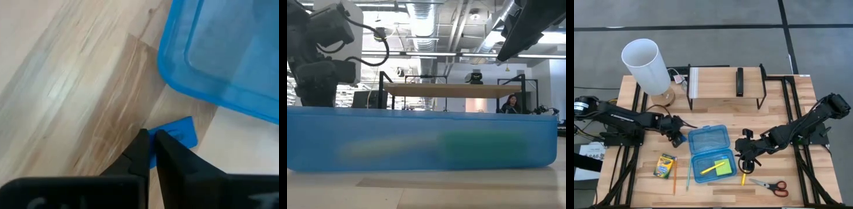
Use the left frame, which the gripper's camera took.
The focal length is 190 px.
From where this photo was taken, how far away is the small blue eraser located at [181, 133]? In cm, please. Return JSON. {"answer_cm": 12.7}
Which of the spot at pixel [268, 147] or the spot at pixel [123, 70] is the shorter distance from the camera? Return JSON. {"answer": "spot at pixel [123, 70]"}
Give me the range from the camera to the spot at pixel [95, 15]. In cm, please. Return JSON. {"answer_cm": 12.5}
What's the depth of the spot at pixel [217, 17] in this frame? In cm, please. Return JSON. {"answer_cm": 14.4}
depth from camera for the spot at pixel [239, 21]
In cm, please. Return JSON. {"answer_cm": 14.9}
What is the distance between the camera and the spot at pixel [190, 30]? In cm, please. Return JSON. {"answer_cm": 13.9}
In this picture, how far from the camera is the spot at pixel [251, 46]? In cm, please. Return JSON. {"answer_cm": 15.0}
